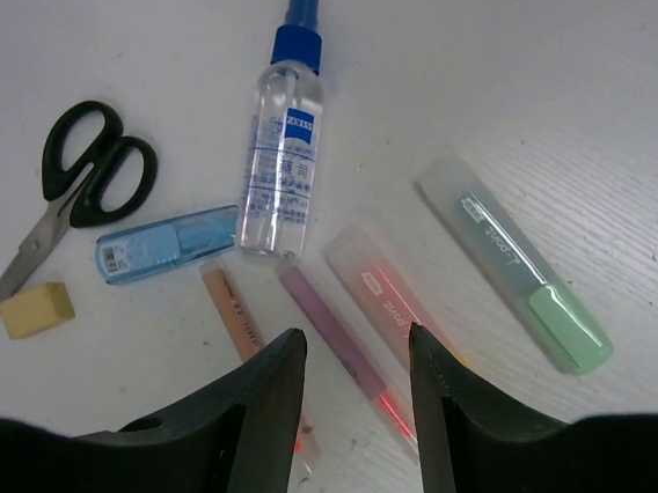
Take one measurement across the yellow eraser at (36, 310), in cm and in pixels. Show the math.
True size ≈ 2.3 cm
Edges: (29, 290), (44, 330)
Size in pixels = √((44 - 29)² + (330 - 290)²) = 43 px
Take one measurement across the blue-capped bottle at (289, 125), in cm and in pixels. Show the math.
True size ≈ 3.1 cm
Edges: (252, 120), (319, 130)
Size in pixels = √((319 - 252)² + (130 - 120)²) = 68 px
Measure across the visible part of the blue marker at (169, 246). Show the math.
True size ≈ 2.4 cm
Edges: (163, 221), (175, 267)
Size in pixels = √((175 - 163)² + (267 - 221)²) = 48 px
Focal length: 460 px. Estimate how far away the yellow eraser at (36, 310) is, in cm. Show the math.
Distance = focal length · true size / size in pixels = 460 · 2.3 / 43 = 24.6 cm
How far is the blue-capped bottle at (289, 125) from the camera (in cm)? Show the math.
Distance = focal length · true size / size in pixels = 460 · 3.1 / 68 = 21.0 cm
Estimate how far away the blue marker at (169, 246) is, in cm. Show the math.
Distance = focal length · true size / size in pixels = 460 · 2.4 / 48 = 23.0 cm
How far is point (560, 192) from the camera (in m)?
0.214
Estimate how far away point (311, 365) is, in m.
0.233
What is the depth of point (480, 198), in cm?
20.9
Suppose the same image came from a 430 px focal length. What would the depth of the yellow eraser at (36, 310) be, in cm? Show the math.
Distance = focal length · true size / size in pixels = 430 · 2.3 / 43 = 23.0 cm
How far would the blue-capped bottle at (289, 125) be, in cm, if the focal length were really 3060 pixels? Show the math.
Distance = focal length · true size / size in pixels = 3060 · 3.1 / 68 = 139.5 cm
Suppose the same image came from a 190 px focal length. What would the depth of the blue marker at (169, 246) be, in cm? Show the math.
Distance = focal length · true size / size in pixels = 190 · 2.4 / 48 = 9.5 cm
